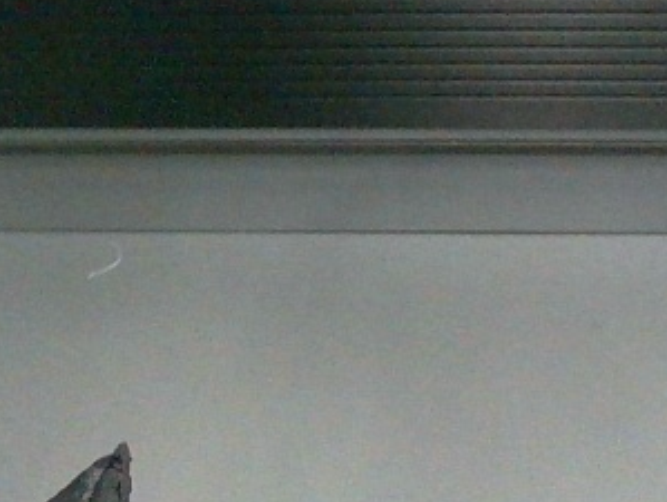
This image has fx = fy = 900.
Query: Guess how far the point at x=543, y=83 is from the lens.
Result: Approx. 1.154 metres.
Query: Measure the point at x=88, y=496 to the point at x=565, y=110, straight line.
Result: Approx. 1.144 metres.
Query: I'd like to know which is nearer the camera: the point at x=525, y=92 or the point at x=88, y=496.
Result: The point at x=88, y=496.
Query: Tell me how far into the scene the point at x=304, y=23 sits, measured from the camera.
Result: Approx. 1.152 metres.
Query: What's the depth of the point at x=315, y=119 in this frame?
Result: Approx. 1.211 metres.
